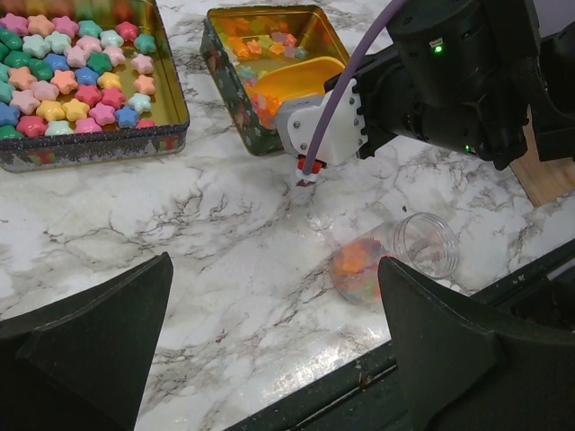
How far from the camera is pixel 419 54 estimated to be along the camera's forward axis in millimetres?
204

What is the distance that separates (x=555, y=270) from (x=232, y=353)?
52.5 centimetres

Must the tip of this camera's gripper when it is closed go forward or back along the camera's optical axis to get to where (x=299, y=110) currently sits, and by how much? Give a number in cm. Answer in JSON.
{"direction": "forward", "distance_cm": 12.6}

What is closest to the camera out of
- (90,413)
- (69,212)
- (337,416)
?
(90,413)

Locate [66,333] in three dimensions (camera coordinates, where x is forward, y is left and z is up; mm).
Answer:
(78, 50, -26)

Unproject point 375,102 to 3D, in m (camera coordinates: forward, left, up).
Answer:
(0.305, -0.074, 0.102)

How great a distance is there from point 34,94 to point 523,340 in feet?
1.379

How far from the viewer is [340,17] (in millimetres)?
570

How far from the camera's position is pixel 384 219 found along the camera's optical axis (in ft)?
1.506

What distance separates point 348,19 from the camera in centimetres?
57.5

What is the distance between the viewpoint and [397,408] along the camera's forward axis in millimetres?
378

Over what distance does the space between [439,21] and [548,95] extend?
0.081m

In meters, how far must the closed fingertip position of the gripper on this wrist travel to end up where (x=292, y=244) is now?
0.250

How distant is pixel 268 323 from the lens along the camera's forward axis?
35.8cm

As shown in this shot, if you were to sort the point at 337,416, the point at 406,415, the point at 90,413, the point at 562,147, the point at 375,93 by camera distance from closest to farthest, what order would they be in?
the point at 90,413, the point at 562,147, the point at 375,93, the point at 337,416, the point at 406,415

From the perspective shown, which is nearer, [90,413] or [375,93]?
[90,413]

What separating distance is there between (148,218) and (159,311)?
23.8 cm

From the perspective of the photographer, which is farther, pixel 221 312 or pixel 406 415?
pixel 406 415

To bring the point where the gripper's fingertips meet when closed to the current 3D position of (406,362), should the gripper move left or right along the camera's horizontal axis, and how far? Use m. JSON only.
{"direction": "right", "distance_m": 0.045}

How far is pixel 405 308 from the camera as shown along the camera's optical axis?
0.115m

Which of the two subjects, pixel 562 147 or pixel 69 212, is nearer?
pixel 562 147

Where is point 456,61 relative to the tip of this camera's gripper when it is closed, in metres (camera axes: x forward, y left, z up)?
(0.052, -0.103, 0.110)

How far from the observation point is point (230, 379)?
1.077 ft

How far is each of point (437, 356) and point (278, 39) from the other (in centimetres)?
49.1

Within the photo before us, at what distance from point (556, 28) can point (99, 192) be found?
0.867m

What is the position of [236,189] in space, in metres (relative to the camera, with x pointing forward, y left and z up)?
(0.396, 0.060, 0.034)

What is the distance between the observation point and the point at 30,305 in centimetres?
29.2
